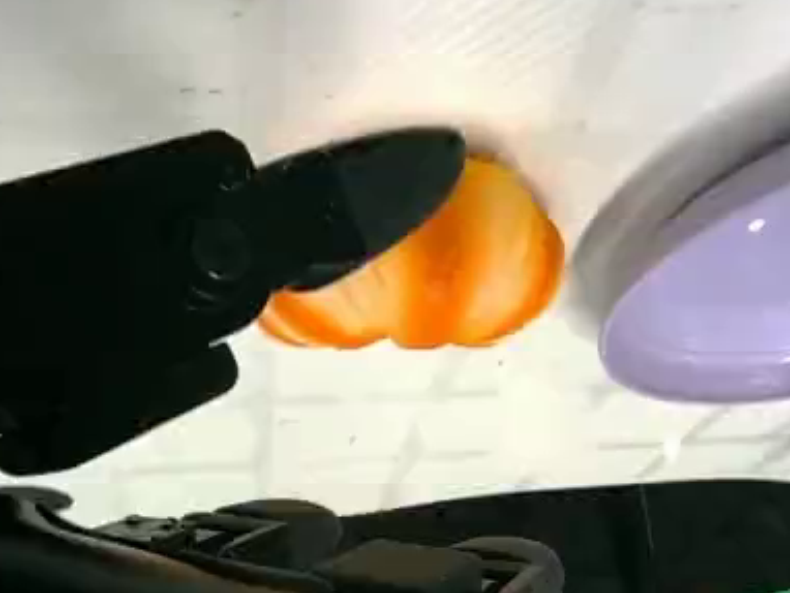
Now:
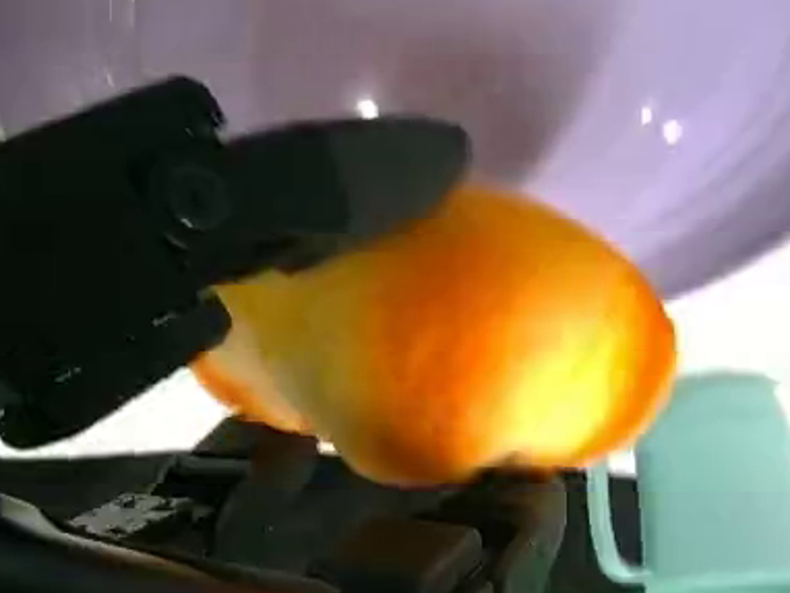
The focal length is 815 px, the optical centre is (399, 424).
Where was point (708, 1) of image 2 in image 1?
out of view
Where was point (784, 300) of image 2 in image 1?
out of view
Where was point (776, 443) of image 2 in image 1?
out of view
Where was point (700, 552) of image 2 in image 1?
out of view
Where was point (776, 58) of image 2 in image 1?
out of view
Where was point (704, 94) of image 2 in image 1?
out of view
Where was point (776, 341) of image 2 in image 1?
out of view
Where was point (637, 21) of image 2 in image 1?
out of view
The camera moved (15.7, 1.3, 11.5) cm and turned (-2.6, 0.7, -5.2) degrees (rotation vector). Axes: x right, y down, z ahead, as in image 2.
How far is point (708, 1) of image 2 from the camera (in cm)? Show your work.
Match in image 1: out of view, so can't triangulate
Depth: about 16.7 cm
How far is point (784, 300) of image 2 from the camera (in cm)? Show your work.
Match in image 1: out of view, so can't triangulate
Depth: about 30.7 cm
